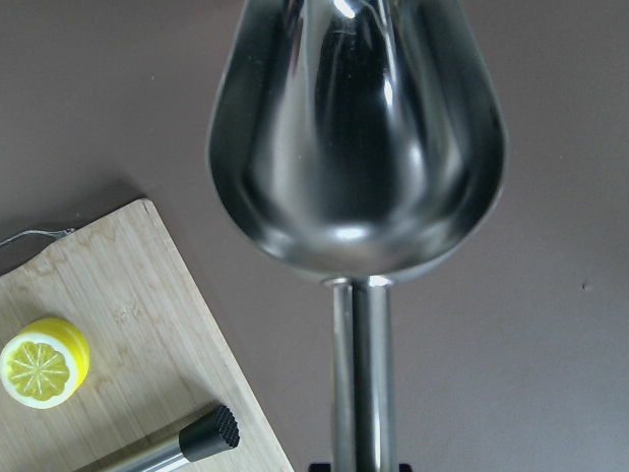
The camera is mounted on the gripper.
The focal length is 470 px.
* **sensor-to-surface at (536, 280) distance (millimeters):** 359
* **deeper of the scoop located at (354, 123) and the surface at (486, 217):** surface at (486, 217)
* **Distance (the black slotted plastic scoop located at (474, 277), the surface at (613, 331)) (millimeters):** No black slotted plastic scoop visible.
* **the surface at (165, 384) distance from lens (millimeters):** 356
